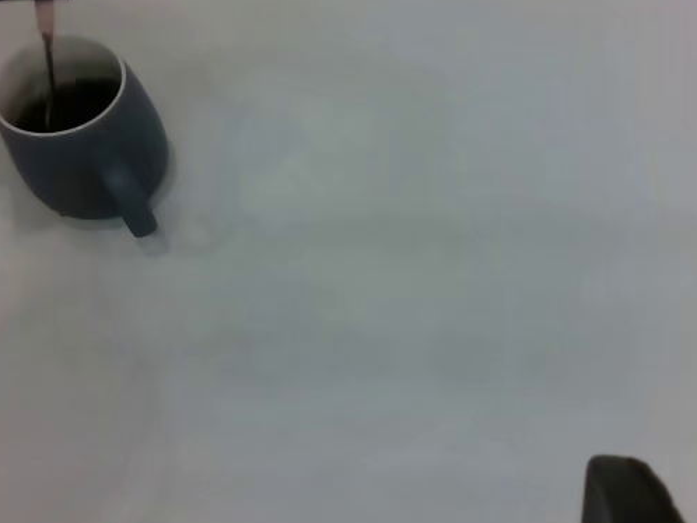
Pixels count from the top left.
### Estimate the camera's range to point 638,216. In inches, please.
22.2

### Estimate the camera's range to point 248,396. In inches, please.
19.9

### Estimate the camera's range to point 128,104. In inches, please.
20.7

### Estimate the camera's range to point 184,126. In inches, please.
24.0

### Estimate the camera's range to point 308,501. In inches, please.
18.6

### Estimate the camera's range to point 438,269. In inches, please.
21.5

